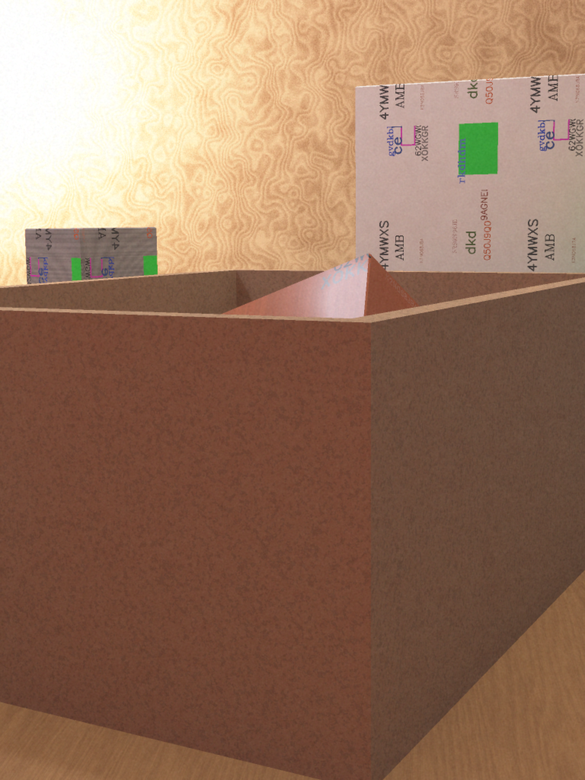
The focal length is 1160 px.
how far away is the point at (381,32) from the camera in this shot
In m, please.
1.270 meters
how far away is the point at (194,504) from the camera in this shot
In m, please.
0.440 meters
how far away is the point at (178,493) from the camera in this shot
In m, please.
0.443 meters
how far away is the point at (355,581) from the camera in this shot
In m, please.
0.411 meters
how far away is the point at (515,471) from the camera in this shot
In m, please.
0.551 meters
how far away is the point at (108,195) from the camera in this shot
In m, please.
1.324 meters
